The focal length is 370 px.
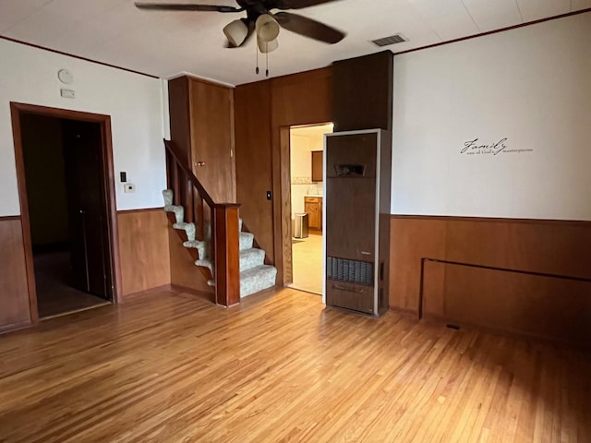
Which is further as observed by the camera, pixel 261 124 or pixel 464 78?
pixel 261 124

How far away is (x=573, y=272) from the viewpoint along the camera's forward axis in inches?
115

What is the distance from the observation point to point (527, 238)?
3098 millimetres

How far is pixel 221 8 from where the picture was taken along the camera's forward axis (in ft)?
7.17

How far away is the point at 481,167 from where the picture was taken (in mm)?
3258

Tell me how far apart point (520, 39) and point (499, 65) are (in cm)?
23

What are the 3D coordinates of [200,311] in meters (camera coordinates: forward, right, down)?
(3.87, -1.00, 0.95)

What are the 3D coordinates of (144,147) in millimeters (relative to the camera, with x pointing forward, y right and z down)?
(4379, -1803, -888)

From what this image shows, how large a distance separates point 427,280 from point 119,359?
282 centimetres

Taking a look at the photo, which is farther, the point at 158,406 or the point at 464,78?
the point at 464,78

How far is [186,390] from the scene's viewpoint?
2432mm

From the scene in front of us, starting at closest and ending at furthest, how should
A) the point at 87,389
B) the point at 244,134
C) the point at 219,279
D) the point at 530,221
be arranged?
the point at 87,389, the point at 530,221, the point at 219,279, the point at 244,134

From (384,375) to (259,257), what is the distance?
8.25 feet

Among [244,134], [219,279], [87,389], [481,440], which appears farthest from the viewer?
[244,134]

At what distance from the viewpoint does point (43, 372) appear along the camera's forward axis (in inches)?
105

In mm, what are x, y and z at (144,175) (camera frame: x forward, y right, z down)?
(4391, -1808, -547)

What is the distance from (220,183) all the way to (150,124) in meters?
1.09

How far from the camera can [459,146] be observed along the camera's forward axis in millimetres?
3354

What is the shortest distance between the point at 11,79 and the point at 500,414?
4.62 meters

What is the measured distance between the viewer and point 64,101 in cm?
367

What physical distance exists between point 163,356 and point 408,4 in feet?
10.5

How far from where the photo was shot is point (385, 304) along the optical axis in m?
3.80

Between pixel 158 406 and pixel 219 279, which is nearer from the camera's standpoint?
pixel 158 406
